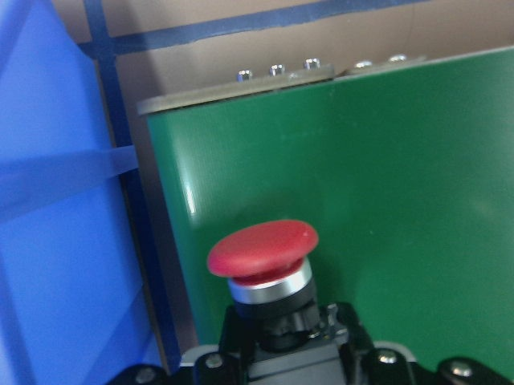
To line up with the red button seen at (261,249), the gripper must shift left.
